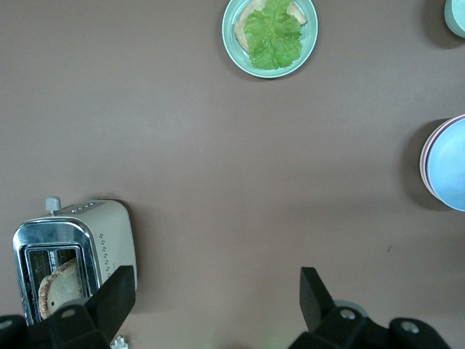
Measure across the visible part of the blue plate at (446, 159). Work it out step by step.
Actual span ≈ 15.8 cm
Edge pixels: (445, 129), (445, 203)
Span in pixels = 203 - 129 = 74 px
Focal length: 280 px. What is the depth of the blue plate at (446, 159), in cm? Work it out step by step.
Distance = focal length × actual span / span in pixels = 280 × 15.8 / 74 = 59.8 cm
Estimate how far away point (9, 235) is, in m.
0.685
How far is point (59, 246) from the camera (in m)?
0.502
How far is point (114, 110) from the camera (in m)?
0.637
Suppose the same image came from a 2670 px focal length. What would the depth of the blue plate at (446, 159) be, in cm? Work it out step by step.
Distance = focal length × actual span / span in pixels = 2670 × 15.8 / 74 = 570.1 cm
